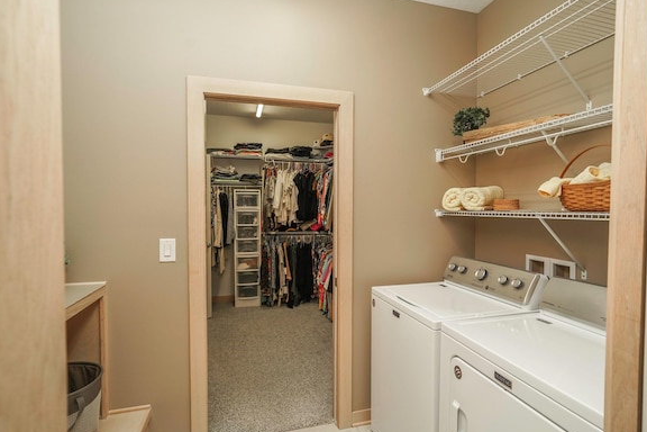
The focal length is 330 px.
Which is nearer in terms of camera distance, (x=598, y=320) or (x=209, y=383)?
(x=598, y=320)

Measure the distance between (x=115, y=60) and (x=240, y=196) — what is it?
9.71ft

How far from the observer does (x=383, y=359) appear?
5.96 feet

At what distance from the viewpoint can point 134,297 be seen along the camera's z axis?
1779 mm

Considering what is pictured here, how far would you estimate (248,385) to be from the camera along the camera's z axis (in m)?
2.58

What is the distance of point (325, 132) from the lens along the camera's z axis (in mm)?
5340

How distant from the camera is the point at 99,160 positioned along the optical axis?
1.72m

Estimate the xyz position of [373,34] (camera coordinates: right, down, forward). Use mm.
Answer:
(318, -1134, 2065)

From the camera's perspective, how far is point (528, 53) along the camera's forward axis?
182 cm

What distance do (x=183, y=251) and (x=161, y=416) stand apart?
0.90 m

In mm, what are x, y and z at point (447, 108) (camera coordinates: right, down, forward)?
(850, -729, 2220)

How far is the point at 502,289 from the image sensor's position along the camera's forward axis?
1.65 metres

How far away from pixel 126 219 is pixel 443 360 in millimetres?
1668

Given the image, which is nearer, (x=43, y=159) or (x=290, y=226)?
(x=43, y=159)

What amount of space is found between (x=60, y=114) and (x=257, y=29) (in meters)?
1.74

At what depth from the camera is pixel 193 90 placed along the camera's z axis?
5.91 feet

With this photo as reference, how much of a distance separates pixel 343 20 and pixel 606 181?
64.4 inches

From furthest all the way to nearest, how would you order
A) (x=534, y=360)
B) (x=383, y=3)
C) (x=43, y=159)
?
1. (x=383, y=3)
2. (x=534, y=360)
3. (x=43, y=159)

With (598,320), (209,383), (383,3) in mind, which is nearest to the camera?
(598,320)

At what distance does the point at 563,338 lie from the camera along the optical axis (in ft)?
3.93

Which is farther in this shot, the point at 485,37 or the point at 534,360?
the point at 485,37

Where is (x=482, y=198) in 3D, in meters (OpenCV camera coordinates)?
(0.89, -0.10, 1.80)

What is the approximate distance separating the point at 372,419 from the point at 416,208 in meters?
1.33
